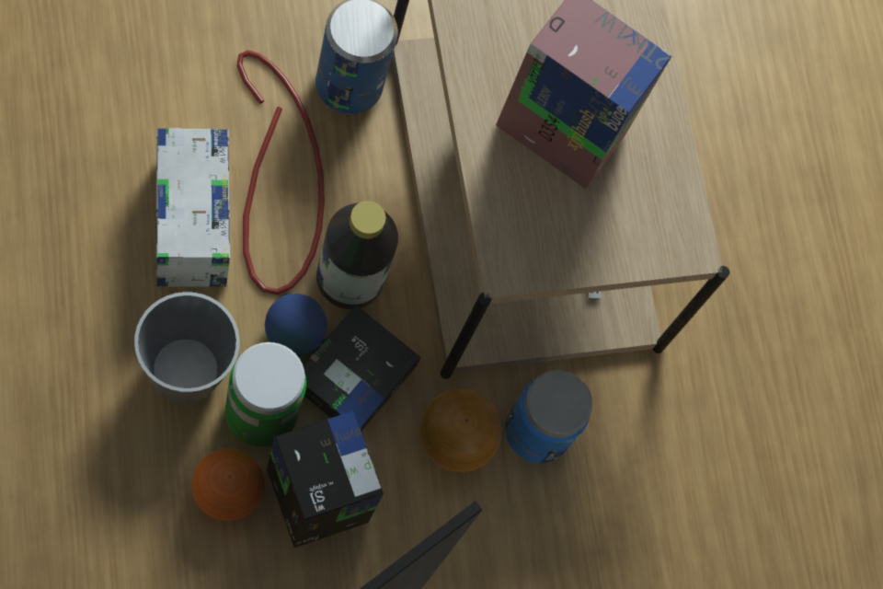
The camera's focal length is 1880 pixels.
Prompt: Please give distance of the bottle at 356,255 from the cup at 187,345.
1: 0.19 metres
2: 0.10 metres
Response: 1

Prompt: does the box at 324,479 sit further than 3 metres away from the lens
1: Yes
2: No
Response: 2

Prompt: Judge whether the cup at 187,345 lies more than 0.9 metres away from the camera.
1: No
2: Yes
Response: 2

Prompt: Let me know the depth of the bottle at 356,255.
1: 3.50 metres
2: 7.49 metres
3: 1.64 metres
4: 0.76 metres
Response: 3

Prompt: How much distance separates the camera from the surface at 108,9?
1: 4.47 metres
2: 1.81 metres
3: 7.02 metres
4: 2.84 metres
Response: 2

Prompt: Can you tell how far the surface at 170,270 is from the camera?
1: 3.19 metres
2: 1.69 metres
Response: 2

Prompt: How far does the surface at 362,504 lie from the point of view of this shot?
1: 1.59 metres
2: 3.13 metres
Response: 1

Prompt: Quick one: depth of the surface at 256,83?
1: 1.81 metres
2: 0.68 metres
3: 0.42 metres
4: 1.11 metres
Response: 1

